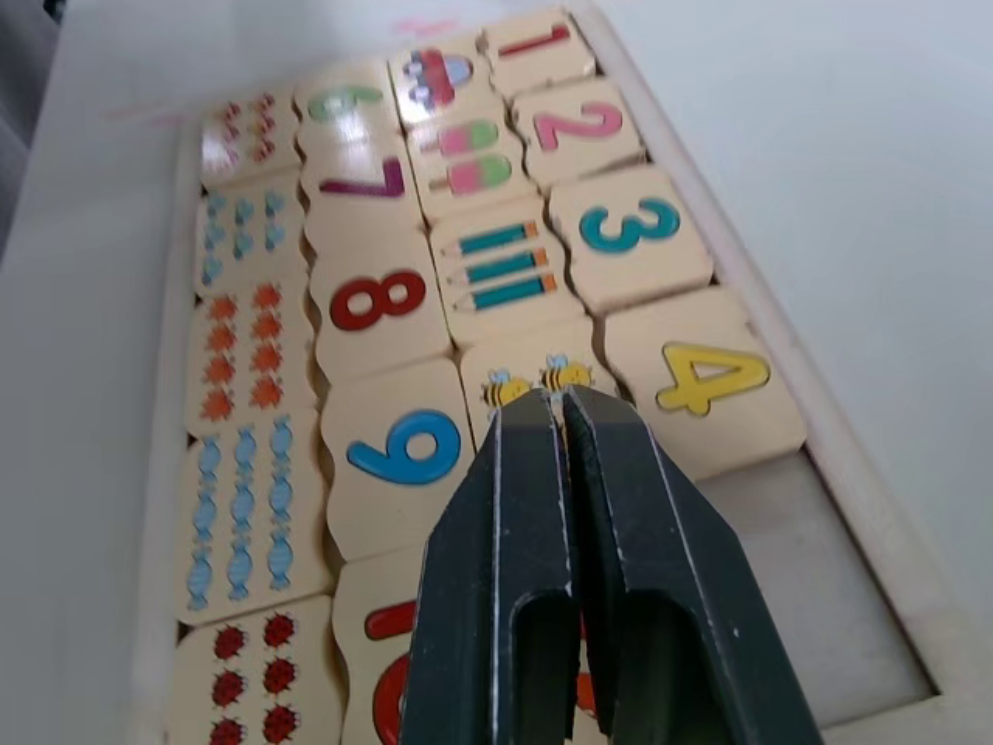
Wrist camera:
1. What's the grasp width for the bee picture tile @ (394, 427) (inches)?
approximately 1.0 inches
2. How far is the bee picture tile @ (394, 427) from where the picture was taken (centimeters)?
approximately 11.5 centimeters
